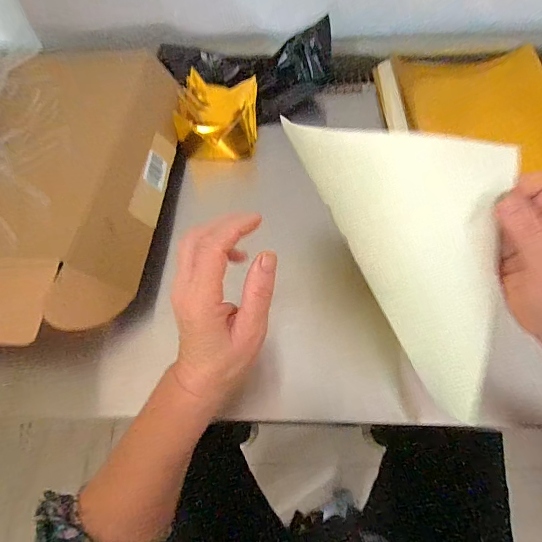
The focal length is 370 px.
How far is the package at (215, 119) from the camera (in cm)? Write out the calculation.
Edge pixels: (193, 68), (193, 157)
Real size ≈ 13.4 cm
Apparent size = 157 − 68 = 89 px
Depth = focal length × real size / apparent size = 370 × 13.4 / 89 = 55.7 cm
